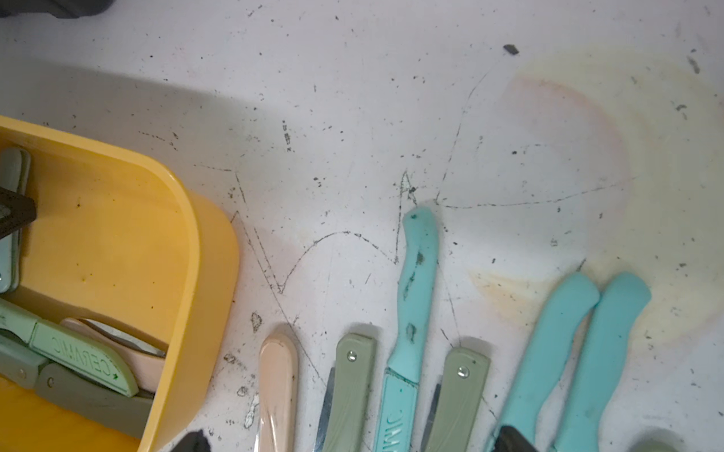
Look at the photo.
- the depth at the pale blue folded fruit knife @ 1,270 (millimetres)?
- approx. 252 mm
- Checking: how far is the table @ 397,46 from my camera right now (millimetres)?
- approx. 236 mm
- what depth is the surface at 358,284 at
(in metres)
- approx. 0.224 m
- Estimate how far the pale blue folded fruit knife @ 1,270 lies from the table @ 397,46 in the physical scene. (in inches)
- approx. 11.8 in
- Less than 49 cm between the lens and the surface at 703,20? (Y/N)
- Y
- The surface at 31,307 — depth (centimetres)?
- approx. 25.6 cm
